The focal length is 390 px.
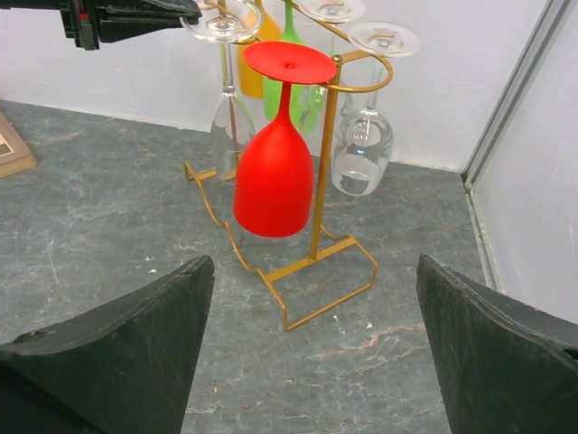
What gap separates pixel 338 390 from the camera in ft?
1.526

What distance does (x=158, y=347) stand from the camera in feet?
0.331

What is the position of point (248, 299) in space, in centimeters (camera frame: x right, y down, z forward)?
(-5.5, 11.5, 54.6)

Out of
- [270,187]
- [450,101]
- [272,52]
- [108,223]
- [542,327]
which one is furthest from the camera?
[450,101]

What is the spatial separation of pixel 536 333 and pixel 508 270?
627 millimetres

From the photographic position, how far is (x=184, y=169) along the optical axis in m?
0.724

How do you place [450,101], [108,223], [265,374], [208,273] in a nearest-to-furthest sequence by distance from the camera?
[208,273]
[265,374]
[108,223]
[450,101]

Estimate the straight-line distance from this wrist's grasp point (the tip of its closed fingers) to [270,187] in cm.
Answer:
22.2

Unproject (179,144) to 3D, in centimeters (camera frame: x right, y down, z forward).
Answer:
(-21.3, -14.2, 78.0)

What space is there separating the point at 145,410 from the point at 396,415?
0.430 metres

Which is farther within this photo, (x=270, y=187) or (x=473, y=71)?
(x=473, y=71)

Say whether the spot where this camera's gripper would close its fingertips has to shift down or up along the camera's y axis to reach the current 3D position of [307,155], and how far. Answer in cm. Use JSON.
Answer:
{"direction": "up", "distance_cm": 7.6}

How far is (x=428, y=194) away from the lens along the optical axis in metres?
0.726

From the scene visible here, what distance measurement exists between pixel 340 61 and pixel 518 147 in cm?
46.7

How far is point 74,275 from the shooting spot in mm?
558

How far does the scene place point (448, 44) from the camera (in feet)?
2.119

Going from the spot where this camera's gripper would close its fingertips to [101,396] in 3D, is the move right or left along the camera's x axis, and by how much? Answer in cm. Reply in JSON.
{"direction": "left", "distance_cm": 4.5}

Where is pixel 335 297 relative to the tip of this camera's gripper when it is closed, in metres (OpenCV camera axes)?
(0.057, 0.098, 0.406)

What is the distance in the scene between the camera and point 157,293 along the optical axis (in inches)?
4.11

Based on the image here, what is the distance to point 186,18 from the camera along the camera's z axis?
33.4 centimetres

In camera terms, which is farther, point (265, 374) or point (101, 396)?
point (265, 374)

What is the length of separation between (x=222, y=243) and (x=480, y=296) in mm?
538

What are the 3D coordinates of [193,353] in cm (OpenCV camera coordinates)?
(-3.1, 4.5, 12.9)

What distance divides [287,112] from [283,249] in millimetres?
303

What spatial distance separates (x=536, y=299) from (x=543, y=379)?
57.1cm

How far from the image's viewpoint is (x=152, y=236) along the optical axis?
61.6cm

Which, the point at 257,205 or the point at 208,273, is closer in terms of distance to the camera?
the point at 208,273
